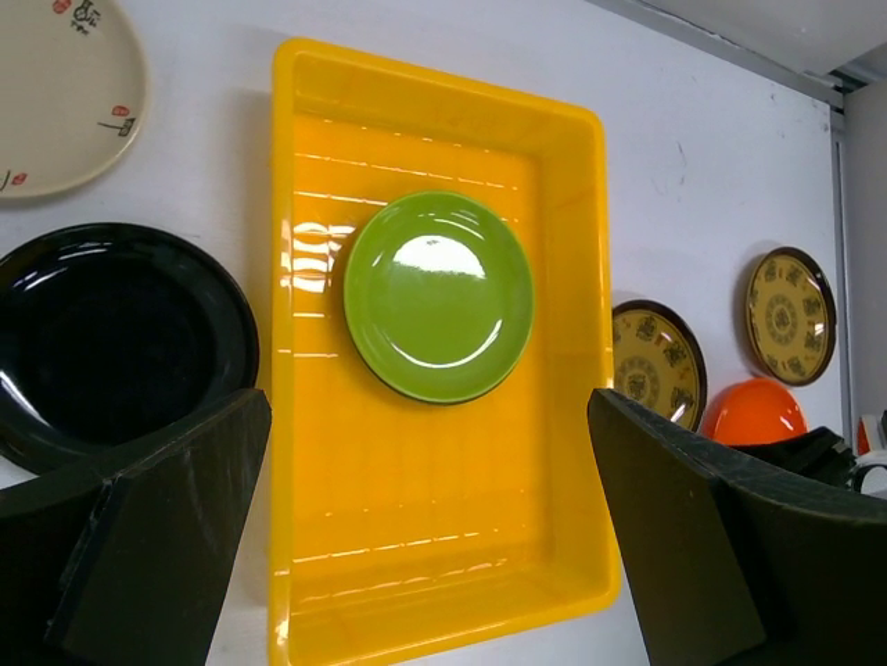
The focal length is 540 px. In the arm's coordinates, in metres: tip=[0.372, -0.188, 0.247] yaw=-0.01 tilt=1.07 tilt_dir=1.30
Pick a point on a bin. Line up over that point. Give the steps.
Bin: at (416, 555)
Going straight down, the gripper lands at: (299, 404)
Gap right in the image ≈ 0.094 m
Gap up in the image ≈ -0.108 m
Image right, in the arm's axes = (cos(yaw), sin(yaw)) = (cos(-0.01), sin(-0.01)) = (1.000, -0.010)
Image up, in the arm's axes = (-sin(yaw), cos(yaw)) = (0.010, 1.000)
Move = gap right * image right + gap up * image up = 0.094 * (1.000, -0.010) + (-0.108) * (0.010, 1.000) = (0.093, -0.109) m
New position = tip + move = (0.372, -0.188) + (0.093, -0.109) = (0.465, -0.297) m
Distance to move = sqrt(0.093^2 + (-0.109)^2) = 0.143 m
Lined up before moving (within 0.02 m)? 0.143 >= 0.02, so no
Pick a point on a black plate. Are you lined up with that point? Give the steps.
Black plate: at (118, 347)
Going straight down, the gripper lands at: (299, 404)
Gap right in the image ≈ -0.098 m
Gap up in the image ≈ 0.033 m
Image right, in the arm's axes = (cos(yaw), sin(yaw)) = (cos(-0.01), sin(-0.01)) = (1.000, -0.010)
Image up, in the arm's axes = (-sin(yaw), cos(yaw)) = (0.010, 1.000)
Move = gap right * image right + gap up * image up = -0.098 * (1.000, -0.010) + 0.033 * (0.010, 1.000) = (-0.098, 0.034) m
New position = tip + move = (0.372, -0.188) + (-0.098, 0.034) = (0.274, -0.154) m
Distance to move = sqrt((-0.098)^2 + 0.034^2) = 0.104 m
Lined up (within 0.02 m)? 0.104 >= 0.02, so no
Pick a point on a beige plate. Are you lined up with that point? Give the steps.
Beige plate: at (56, 97)
Going straight down, the gripper lands at: (299, 404)
Gap right in the image ≈ -0.139 m
Gap up in the image ≈ 0.177 m
Image right, in the arm's axes = (cos(yaw), sin(yaw)) = (cos(-0.01), sin(-0.01)) = (1.000, -0.010)
Image up, in the arm's axes = (-sin(yaw), cos(yaw)) = (0.010, 1.000)
Move = gap right * image right + gap up * image up = -0.139 * (1.000, -0.010) + 0.177 * (0.010, 1.000) = (-0.137, 0.178) m
New position = tip + move = (0.372, -0.188) + (-0.137, 0.178) = (0.235, -0.010) m
Distance to move = sqrt((-0.137)^2 + 0.178^2) = 0.225 m
Lined up (within 0.02 m)? 0.225 >= 0.02, so no
